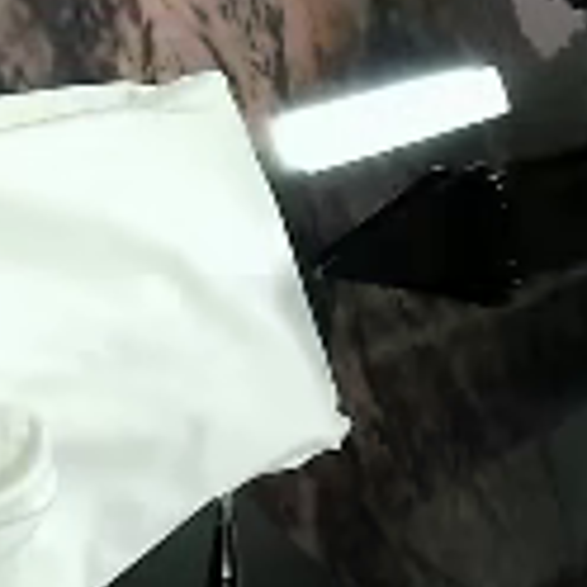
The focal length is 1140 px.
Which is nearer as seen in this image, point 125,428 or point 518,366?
point 125,428

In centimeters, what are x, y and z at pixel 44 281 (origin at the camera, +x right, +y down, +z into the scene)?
(-11.1, -0.5, 50.5)

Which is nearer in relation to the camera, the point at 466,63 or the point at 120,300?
the point at 120,300

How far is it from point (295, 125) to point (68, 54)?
0.146 m

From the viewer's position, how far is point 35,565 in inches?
18.74

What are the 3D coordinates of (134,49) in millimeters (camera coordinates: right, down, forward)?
(-80, -124, 582)

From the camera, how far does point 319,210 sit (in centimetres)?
64.7

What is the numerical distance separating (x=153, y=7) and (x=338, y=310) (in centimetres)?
19.1

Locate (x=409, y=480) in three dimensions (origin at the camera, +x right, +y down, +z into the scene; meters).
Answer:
(0.067, 0.108, 0.654)

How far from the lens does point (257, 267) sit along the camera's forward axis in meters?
0.589

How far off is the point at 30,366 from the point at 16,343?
0.040 feet

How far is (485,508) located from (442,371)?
0.088 meters

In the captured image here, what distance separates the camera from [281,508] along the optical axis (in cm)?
58.5

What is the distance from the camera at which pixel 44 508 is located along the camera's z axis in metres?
0.477

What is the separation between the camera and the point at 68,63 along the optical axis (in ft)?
1.811

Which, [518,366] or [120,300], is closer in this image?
[120,300]

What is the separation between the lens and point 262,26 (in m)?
0.651

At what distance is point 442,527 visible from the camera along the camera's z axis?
665 mm

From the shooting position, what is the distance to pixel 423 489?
660 millimetres

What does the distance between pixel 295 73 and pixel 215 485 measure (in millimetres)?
246

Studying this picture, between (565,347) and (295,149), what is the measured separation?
25.7cm
